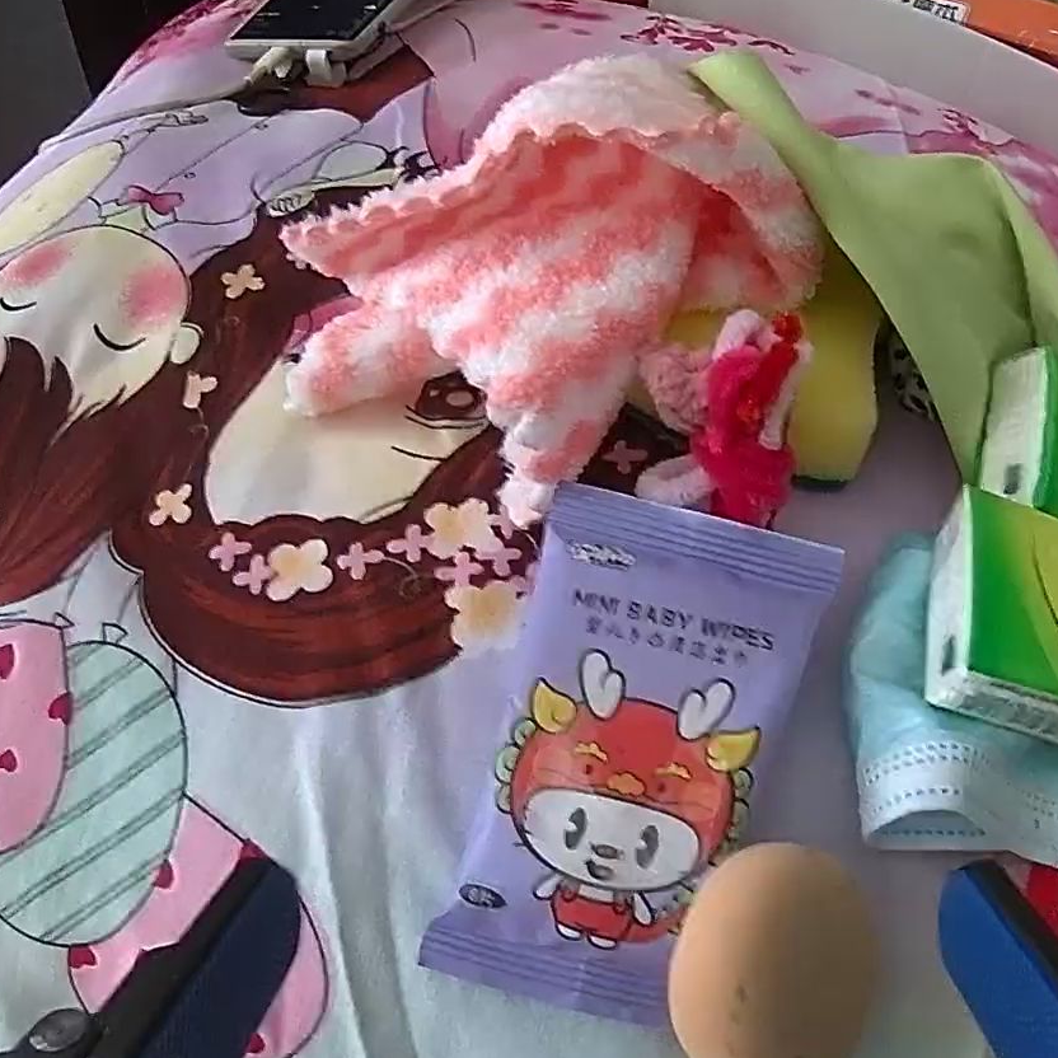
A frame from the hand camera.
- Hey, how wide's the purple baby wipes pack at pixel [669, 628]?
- 4.9cm.
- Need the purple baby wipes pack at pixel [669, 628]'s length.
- 10.2cm.
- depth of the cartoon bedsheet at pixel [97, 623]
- 16.4cm.
